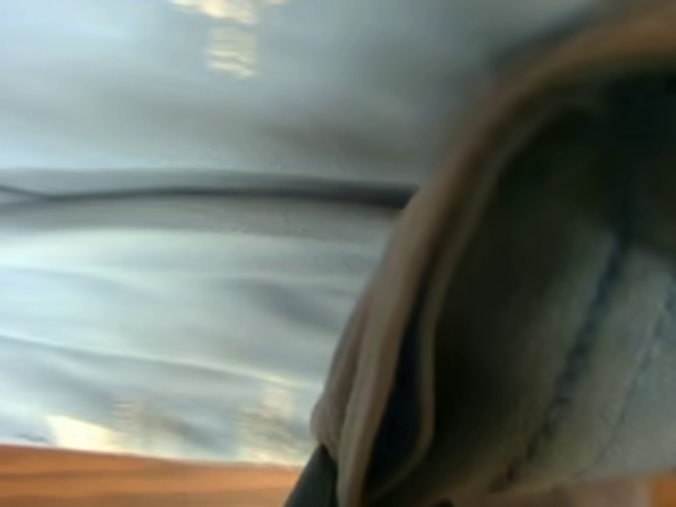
Which of the point at (129, 204) or the point at (339, 502) is the shorter distance from the camera? Answer in a sentence.
=> It looks like the point at (339, 502) is nearer.
Which of the point at (217, 89) or the point at (62, 332) is the shorter distance from the camera? Answer in a sentence.
=> It looks like the point at (217, 89) is nearer.
Which of the point at (182, 322) or the point at (501, 123) is the shorter distance from the camera? Answer in a sentence.
=> It looks like the point at (501, 123) is nearer.
need distance the point at (129, 204) to the point at (217, 89)
(Unit: inches) No need to be exact. Tell me briefly.
=> 2 inches or so.
how far away is the point at (156, 34) from the camera in this shot
(Unit: inches) No need to be exact. Answer in a sentence.
=> I'd estimate 7 inches.
How far are the point at (156, 34) and the point at (182, 322) from each other, in inches? No need to be exact. Tell me briefly.
=> ~4 inches
Let me check the distance from the point at (339, 502) to the point at (62, 332). (Unit: inches) No need to be exact. Tell me briefly.
=> About 6 inches.
